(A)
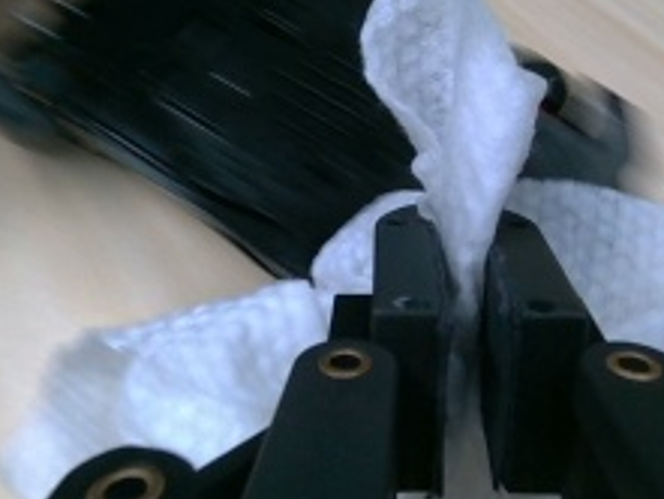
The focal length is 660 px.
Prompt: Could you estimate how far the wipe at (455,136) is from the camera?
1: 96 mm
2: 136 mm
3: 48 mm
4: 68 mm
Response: 1: 96 mm

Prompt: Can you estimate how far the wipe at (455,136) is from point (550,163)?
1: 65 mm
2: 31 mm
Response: 2: 31 mm

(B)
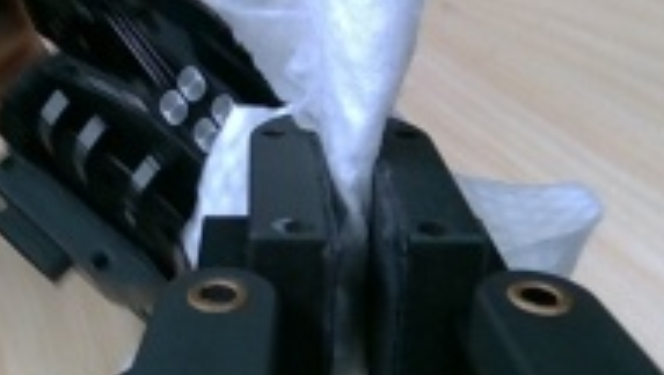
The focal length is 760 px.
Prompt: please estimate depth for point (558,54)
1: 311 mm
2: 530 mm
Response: 1: 311 mm

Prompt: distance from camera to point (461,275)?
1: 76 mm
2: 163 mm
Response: 1: 76 mm

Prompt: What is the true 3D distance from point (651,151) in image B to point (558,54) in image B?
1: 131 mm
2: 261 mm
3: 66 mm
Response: 3: 66 mm

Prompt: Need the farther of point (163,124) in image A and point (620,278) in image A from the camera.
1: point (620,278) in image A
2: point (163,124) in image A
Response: 2: point (163,124) in image A

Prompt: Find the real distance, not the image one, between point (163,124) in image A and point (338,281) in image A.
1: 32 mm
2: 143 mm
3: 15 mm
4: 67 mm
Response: 4: 67 mm

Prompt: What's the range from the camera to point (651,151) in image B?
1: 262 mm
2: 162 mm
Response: 1: 262 mm

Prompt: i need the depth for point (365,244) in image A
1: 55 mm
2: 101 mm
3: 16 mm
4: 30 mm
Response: 2: 101 mm

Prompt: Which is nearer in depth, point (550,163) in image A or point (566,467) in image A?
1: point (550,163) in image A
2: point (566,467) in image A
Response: 2: point (566,467) in image A

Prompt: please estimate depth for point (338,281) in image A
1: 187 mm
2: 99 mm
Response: 2: 99 mm

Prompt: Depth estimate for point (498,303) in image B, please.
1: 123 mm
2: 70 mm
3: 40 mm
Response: 2: 70 mm

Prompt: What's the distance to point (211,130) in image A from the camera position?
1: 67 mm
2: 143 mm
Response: 2: 143 mm

